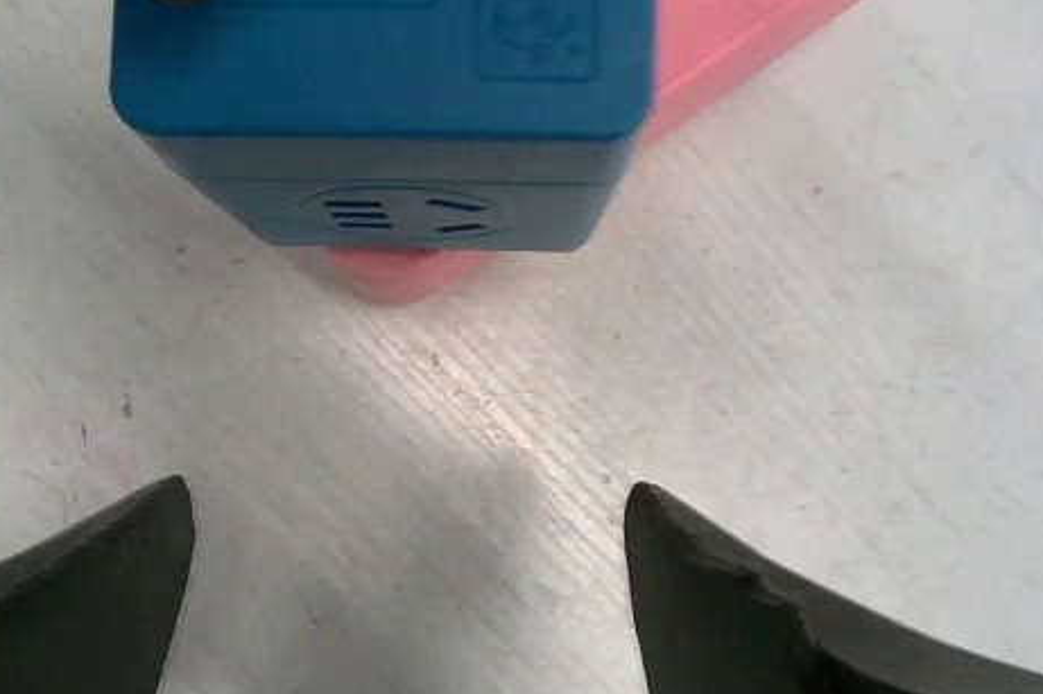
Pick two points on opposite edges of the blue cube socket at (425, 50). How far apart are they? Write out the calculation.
Physical span ≈ 5.6 cm
Edge pixels: (114, 50), (652, 50)
Span in pixels = 652 − 114 = 538 px
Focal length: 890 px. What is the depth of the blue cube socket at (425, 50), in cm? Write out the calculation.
Depth = focal length × physical span ÷ span in pixels = 890 × 5.6 ÷ 538 = 9.3 cm
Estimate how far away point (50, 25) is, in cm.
18.0
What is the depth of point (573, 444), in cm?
19.3
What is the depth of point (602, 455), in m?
0.193
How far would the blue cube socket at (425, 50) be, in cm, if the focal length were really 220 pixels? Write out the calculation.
Depth = focal length × physical span ÷ span in pixels = 220 × 5.6 ÷ 538 = 2.3 cm
